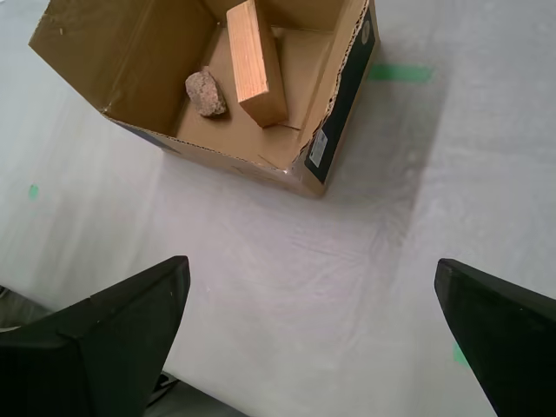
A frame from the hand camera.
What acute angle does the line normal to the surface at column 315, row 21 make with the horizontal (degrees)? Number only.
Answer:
4
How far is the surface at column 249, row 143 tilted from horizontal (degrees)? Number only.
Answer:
2
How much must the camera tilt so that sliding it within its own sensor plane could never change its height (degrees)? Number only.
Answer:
24
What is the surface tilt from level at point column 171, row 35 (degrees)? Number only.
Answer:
88
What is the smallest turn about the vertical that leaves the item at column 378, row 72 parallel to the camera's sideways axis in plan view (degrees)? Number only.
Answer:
15
